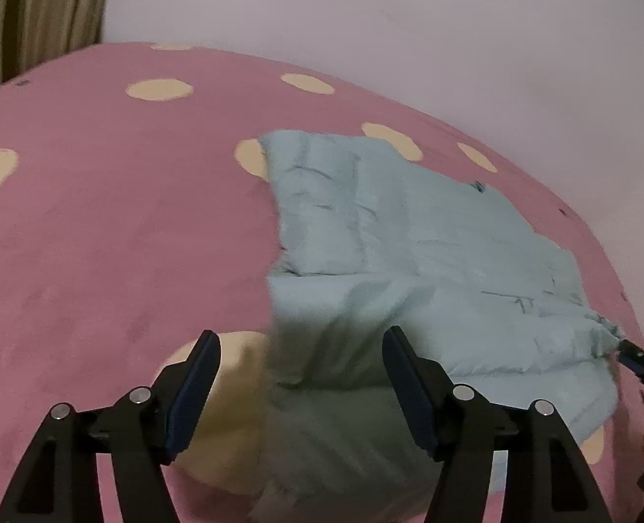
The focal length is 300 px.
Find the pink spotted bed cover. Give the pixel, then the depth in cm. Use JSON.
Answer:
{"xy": [79, 250], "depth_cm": 16.2}

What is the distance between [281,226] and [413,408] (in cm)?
15.4

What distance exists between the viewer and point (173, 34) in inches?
21.58

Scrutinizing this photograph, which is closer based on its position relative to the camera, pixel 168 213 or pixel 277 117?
pixel 168 213

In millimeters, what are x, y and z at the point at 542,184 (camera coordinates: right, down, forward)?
(694, -236, 736)

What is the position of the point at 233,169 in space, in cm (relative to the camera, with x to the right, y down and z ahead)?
(-8.5, -9.0, 27.4)

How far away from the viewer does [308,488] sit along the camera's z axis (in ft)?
0.389

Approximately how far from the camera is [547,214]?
56.2cm

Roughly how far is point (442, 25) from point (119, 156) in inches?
28.02

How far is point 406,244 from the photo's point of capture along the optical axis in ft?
0.806

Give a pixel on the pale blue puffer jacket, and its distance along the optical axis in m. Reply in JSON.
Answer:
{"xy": [401, 245], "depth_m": 0.243}

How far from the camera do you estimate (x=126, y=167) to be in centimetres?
22.9

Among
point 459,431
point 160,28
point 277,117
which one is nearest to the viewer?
point 459,431

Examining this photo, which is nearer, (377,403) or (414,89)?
(377,403)

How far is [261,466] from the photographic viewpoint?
4.95 inches

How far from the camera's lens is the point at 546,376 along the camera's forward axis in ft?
0.686

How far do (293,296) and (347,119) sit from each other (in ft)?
1.266

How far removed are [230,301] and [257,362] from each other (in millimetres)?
44

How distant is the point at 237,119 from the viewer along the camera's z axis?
13.53 inches
